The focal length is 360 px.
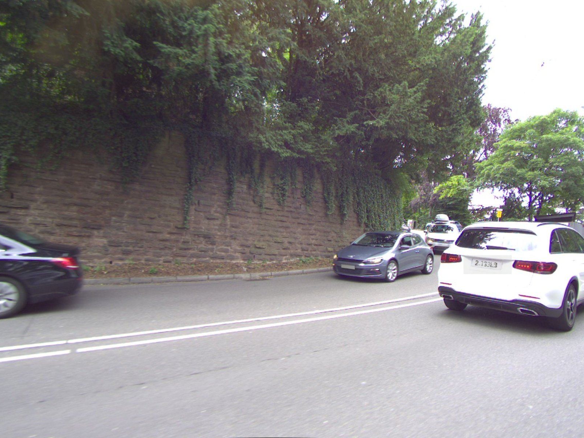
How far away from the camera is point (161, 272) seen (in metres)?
9.18

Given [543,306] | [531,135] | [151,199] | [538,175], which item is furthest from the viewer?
[531,135]

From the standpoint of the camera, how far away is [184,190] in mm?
10132

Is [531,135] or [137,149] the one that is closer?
[137,149]

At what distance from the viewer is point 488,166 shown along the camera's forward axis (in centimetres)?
3855

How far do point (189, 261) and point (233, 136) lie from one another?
12.0 ft

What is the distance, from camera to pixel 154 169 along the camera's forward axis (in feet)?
32.2

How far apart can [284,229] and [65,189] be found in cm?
651

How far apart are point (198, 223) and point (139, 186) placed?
1.89 meters

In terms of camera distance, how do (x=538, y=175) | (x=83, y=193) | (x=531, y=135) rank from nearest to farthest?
1. (x=83, y=193)
2. (x=538, y=175)
3. (x=531, y=135)

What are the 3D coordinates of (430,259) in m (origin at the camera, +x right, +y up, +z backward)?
(2.24, -0.63, -5.92)

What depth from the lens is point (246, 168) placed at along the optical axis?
11330mm

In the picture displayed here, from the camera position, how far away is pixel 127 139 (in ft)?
30.7

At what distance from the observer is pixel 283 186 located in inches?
477

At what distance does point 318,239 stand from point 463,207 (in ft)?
126

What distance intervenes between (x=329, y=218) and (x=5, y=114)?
1025 cm

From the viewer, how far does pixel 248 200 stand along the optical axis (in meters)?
11.4

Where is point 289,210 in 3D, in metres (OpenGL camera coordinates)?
(-0.10, 0.29, -12.47)

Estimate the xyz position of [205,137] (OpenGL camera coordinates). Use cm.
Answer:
(-260, 235, -1070)

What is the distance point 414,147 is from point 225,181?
8.19 meters

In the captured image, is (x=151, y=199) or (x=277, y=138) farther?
(x=277, y=138)

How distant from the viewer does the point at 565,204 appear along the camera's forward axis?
43.1 meters
